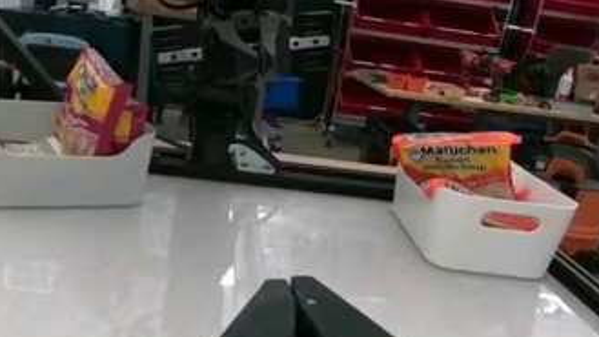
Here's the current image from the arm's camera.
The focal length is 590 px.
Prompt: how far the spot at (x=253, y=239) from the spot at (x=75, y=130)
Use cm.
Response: 21.7 cm.

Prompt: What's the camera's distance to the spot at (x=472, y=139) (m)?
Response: 0.650 m.

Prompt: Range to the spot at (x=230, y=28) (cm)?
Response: 55.4 cm.

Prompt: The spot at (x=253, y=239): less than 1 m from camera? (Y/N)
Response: Y.

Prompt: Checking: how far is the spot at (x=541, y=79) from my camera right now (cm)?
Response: 358.6 cm.

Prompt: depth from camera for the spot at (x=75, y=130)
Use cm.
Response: 59.3 cm.

